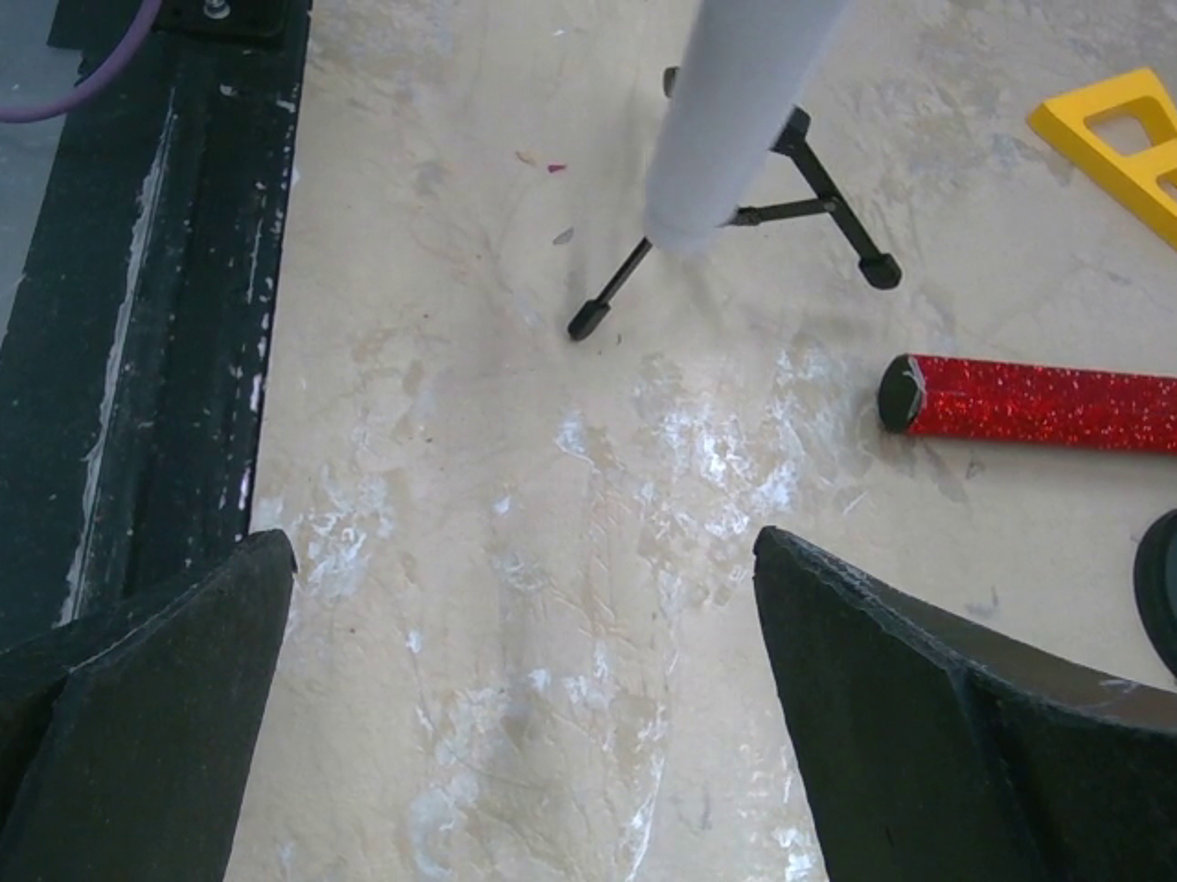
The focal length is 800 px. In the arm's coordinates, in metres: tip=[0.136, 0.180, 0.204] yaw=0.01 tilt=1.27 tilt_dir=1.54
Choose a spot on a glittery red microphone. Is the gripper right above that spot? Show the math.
Glittery red microphone: pixel (944, 395)
Spot straight below the gripper: (457, 725)
Offset right in the image ~ 0.217 m
Offset up in the image ~ 0.144 m
Image right, in the arm's axes = (cos(yaw), sin(yaw)) = (cos(0.01), sin(0.01)) = (1.000, 0.010)
Image up, in the arm's axes = (-sin(yaw), cos(yaw)) = (-0.010, 1.000)
Move = offset right * image right + offset up * image up = 0.217 * (1.000, 0.010) + 0.144 * (-0.010, 1.000) = (0.216, 0.146) m
Goal = tip + move = (0.136, 0.180) + (0.216, 0.146) = (0.352, 0.326) m
Distance to move = sqrt(0.216**2 + 0.146**2) = 0.261 m
Lined up (within 0.02 m)? 0.261 >= 0.02, so no
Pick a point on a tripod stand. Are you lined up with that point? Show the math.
Tripod stand: pixel (878, 267)
Spot straight below the gripper: (457, 725)
Offset right in the image ~ 0.198 m
Offset up in the image ~ 0.215 m
Image right, in the arm's axes = (cos(yaw), sin(yaw)) = (cos(0.01), sin(0.01)) = (1.000, 0.010)
Image up, in the arm's axes = (-sin(yaw), cos(yaw)) = (-0.010, 1.000)
Move = offset right * image right + offset up * image up = 0.198 * (1.000, 0.010) + 0.215 * (-0.010, 1.000) = (0.196, 0.217) m
Goal = tip + move = (0.136, 0.180) + (0.196, 0.217) = (0.332, 0.397) m
Distance to move = sqrt(0.196**2 + 0.217**2) = 0.292 m
Lined up (within 0.02 m)? 0.292 >= 0.02, so no
